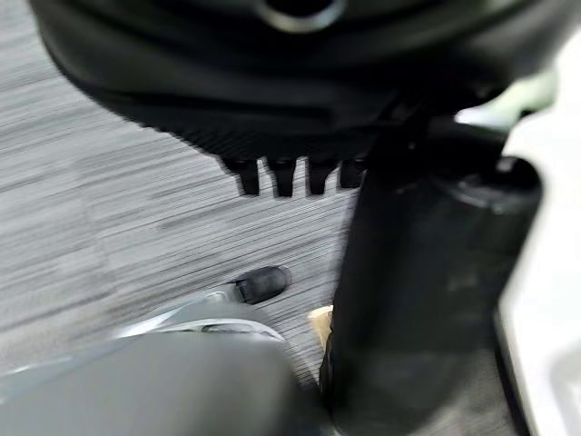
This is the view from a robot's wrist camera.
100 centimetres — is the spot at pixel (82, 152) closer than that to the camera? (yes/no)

Yes.

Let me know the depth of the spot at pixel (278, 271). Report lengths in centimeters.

60.8 centimetres.

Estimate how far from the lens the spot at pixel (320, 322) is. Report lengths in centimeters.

60.1 centimetres.

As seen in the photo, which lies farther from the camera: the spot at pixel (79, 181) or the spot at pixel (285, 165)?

The spot at pixel (79, 181).

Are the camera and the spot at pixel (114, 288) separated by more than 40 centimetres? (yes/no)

Yes.

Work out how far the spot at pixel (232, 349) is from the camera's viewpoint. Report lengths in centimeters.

10.1 centimetres.

